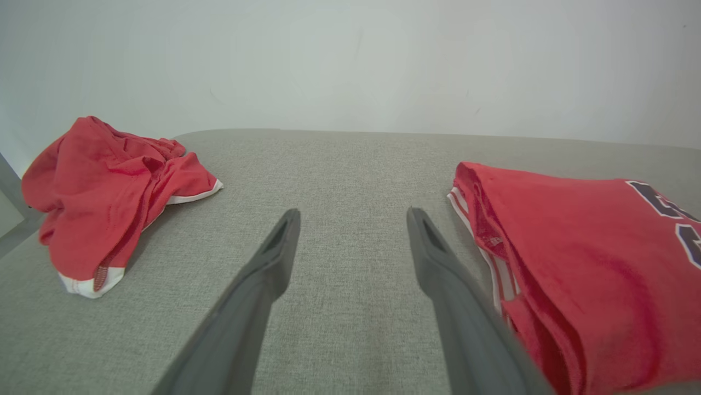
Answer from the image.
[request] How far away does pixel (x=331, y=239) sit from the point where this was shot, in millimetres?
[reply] It's 227 millimetres away.
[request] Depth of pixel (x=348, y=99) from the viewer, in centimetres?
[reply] Its depth is about 57.3 centimetres.
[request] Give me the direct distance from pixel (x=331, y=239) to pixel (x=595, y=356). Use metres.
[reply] roughly 0.178 metres
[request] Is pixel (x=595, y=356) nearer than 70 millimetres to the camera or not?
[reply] No.
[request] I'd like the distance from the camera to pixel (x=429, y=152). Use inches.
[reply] I'd estimate 14.2 inches.
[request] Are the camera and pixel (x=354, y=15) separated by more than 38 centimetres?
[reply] Yes.
